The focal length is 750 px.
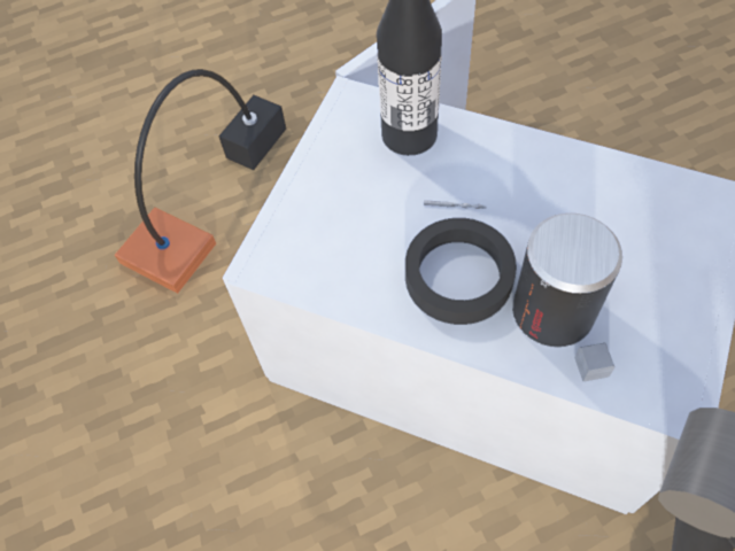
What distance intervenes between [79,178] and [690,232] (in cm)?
84.0

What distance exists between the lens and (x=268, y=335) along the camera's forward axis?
2.608 ft

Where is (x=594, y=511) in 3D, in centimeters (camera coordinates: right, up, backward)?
(25.3, -26.3, -83.4)

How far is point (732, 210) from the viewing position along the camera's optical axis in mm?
728

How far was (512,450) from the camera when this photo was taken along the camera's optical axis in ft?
2.62

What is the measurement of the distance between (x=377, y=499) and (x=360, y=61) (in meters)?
0.50

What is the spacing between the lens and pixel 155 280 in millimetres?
1004

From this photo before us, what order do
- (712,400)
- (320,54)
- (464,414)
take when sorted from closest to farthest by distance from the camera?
1. (712,400)
2. (464,414)
3. (320,54)

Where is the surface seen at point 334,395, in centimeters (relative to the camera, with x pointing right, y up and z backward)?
(-3.8, -14.1, -87.8)

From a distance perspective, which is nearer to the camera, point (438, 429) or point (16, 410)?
point (438, 429)

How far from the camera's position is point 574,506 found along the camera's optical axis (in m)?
0.84

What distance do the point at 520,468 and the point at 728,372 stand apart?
292mm

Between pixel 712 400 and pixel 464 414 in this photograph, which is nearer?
pixel 712 400

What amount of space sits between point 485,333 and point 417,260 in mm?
91

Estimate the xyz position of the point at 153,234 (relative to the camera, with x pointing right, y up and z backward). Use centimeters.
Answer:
(-27.8, 5.3, -96.9)

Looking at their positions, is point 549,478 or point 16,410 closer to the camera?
point 549,478

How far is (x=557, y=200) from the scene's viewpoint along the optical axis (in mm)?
744

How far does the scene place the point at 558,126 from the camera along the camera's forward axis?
111.1 centimetres

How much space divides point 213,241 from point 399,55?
45.8 centimetres

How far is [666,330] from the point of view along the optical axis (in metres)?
0.67

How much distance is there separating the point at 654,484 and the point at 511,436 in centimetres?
14.2

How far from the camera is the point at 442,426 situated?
2.696ft

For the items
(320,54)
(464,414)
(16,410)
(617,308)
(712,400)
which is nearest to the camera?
(712,400)
